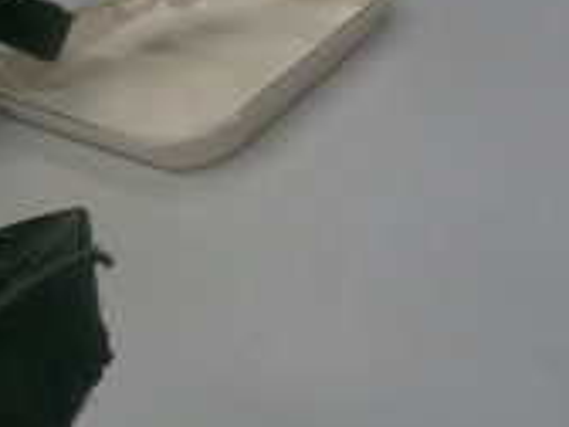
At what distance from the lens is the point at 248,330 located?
21.8 cm

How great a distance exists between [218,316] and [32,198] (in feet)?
0.365

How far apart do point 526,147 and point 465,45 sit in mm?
80

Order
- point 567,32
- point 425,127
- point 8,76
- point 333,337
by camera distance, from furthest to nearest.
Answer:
1. point 8,76
2. point 567,32
3. point 425,127
4. point 333,337

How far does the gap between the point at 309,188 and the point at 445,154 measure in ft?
0.163

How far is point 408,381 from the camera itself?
0.191 metres

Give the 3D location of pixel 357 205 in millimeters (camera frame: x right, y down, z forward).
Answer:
(25, -3, 249)

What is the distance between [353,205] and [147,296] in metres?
0.073

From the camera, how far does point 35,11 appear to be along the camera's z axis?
320mm

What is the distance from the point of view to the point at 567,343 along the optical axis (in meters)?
0.186

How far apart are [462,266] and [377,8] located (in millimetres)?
155

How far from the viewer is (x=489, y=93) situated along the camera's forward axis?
28.0cm

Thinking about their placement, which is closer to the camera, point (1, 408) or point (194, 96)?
point (1, 408)

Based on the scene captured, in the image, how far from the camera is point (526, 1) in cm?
33.0

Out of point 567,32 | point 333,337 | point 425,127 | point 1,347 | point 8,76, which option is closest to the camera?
point 1,347

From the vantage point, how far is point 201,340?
219mm

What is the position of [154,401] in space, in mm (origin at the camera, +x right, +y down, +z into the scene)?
(-34, 51, 207)

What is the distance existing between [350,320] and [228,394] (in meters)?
0.039

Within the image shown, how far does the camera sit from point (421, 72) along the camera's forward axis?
0.302 m

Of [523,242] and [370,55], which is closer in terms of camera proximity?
[523,242]

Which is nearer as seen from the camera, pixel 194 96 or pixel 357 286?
pixel 357 286

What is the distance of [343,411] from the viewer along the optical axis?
0.189 metres

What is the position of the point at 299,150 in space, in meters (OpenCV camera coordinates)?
(0.007, -0.024, 0.280)
